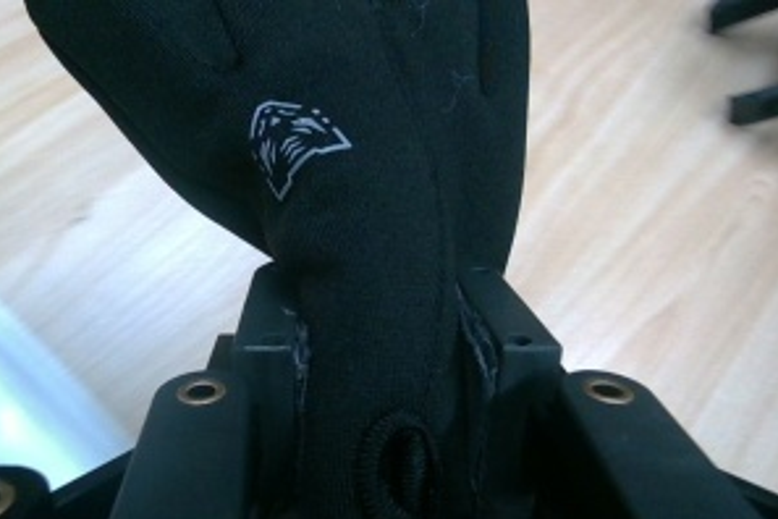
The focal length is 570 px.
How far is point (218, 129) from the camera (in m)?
0.101
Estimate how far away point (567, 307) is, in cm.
28.2
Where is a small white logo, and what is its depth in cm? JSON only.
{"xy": [297, 134], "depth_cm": 9.5}
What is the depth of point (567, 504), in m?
0.072
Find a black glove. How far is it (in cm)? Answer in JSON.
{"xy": [323, 114], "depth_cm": 9.4}
